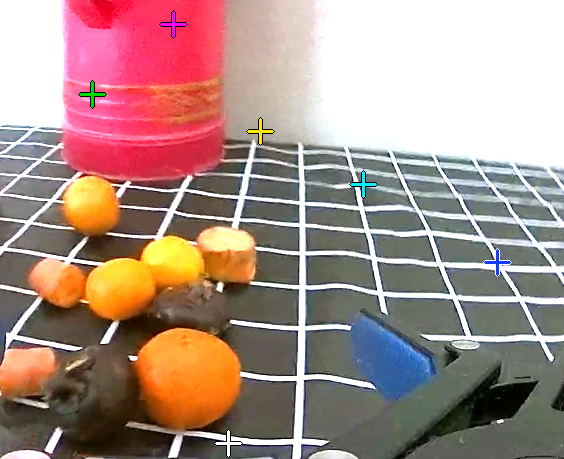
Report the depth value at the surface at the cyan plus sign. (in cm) About 44.4 centimeters.
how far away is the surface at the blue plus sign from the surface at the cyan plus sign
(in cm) Straight line: 14.3 centimeters.
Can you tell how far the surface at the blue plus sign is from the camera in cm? The depth is 34.2 centimeters.
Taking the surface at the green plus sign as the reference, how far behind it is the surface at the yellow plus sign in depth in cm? The gap is 15.4 centimeters.
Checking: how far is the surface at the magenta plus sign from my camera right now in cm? The camera is 37.2 centimeters from the surface at the magenta plus sign.
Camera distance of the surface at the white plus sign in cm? Around 19.2 centimeters.
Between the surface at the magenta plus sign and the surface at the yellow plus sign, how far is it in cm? Close to 18.7 centimeters.
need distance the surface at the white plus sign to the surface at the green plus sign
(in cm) roughly 30.2 centimeters
